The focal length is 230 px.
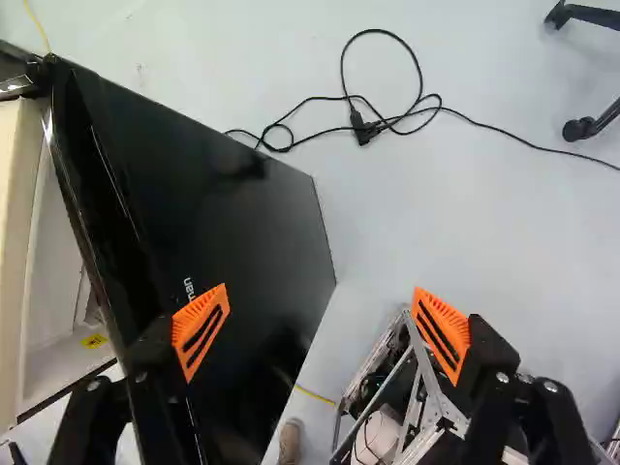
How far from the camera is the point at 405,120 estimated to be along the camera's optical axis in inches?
33.68

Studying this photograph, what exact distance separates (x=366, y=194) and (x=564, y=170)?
2.215 ft

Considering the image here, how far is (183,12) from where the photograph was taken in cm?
96.3

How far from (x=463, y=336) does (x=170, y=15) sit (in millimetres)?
1528

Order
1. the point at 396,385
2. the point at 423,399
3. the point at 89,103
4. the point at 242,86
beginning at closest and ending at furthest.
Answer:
the point at 89,103, the point at 423,399, the point at 396,385, the point at 242,86

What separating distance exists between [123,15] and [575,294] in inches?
87.96

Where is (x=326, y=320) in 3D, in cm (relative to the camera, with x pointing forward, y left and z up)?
(102.2, -3.6, -34.9)

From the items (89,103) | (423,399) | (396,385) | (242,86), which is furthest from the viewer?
(242,86)

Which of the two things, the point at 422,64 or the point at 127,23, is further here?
the point at 127,23

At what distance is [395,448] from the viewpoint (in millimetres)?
549

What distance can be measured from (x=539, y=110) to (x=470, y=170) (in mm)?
283

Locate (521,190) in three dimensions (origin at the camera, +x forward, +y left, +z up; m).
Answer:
(0.812, -0.722, 0.181)

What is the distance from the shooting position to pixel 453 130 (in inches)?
32.58

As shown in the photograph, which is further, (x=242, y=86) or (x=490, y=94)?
(x=242, y=86)

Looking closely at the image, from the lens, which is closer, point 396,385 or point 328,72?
point 396,385

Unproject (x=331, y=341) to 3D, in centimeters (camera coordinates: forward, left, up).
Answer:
(102.9, -5.8, -44.7)

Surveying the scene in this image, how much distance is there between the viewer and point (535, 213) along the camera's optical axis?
813 millimetres

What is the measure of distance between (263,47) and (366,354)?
1342mm

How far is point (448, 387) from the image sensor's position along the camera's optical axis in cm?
54.7

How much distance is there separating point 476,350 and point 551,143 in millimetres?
1047

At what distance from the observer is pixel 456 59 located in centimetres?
79.3

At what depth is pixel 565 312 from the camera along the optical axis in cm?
83.3

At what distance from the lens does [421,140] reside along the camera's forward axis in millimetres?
854
